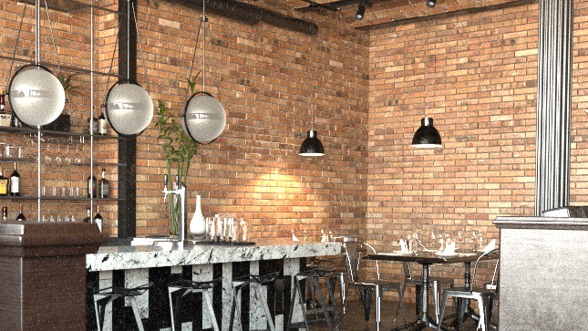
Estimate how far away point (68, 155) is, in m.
7.134
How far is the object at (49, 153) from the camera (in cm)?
702.4
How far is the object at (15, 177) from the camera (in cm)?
690.5
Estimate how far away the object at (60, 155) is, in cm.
710.6
